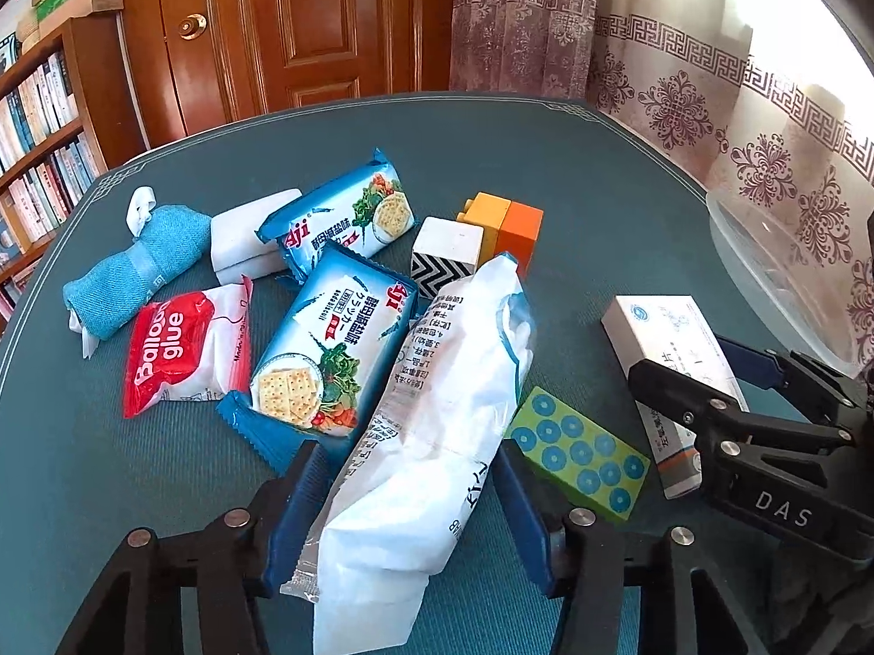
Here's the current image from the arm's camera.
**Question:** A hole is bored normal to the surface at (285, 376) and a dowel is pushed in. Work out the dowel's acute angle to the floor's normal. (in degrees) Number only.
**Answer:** 10

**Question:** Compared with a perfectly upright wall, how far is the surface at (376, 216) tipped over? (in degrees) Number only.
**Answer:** 25

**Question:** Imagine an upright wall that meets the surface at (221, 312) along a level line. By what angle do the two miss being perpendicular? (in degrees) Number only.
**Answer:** 9

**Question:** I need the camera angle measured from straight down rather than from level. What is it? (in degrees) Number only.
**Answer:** 38

